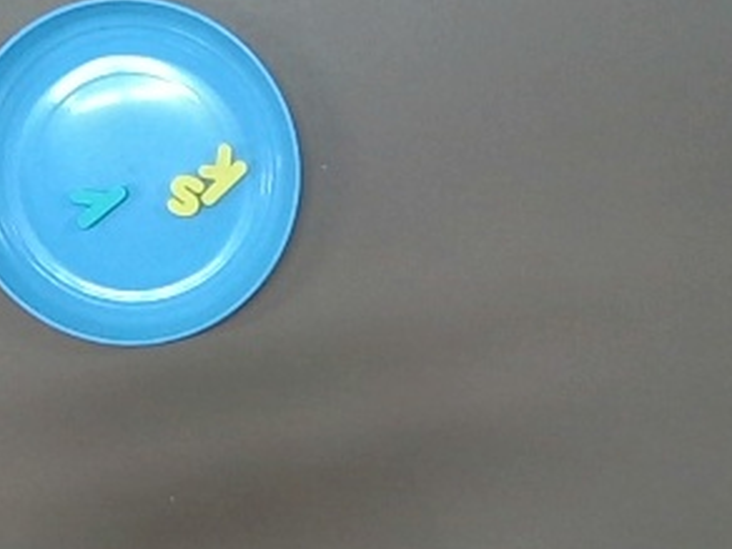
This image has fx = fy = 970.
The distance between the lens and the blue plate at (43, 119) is 54.8 cm.
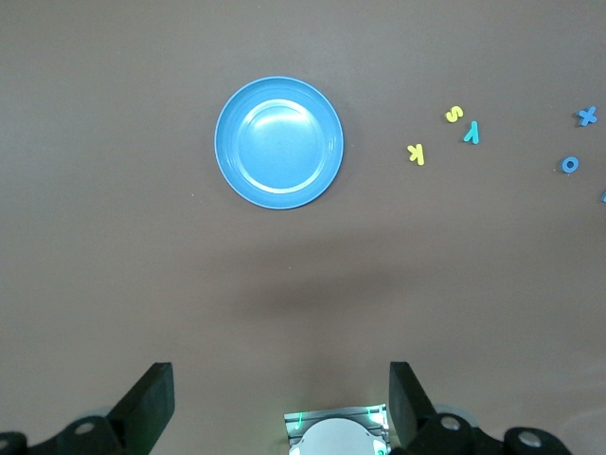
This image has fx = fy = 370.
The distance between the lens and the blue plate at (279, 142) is 57.5 cm.
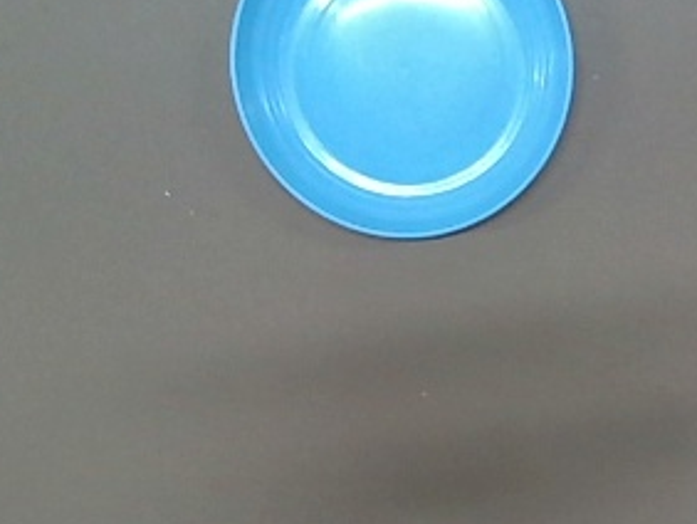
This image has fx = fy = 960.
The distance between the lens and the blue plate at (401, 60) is 57.8 cm.
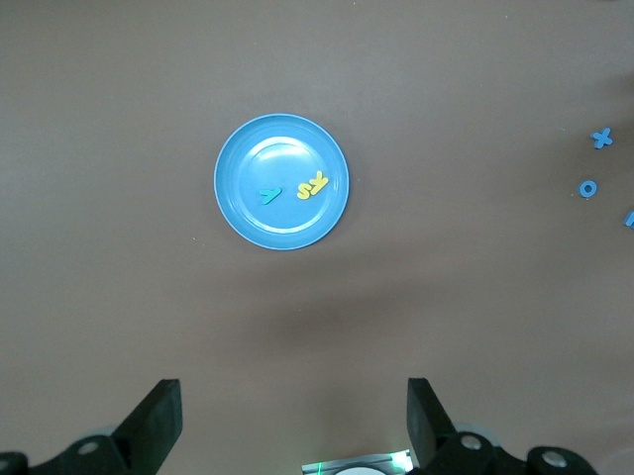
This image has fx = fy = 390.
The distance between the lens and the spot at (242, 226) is 58.0 cm.
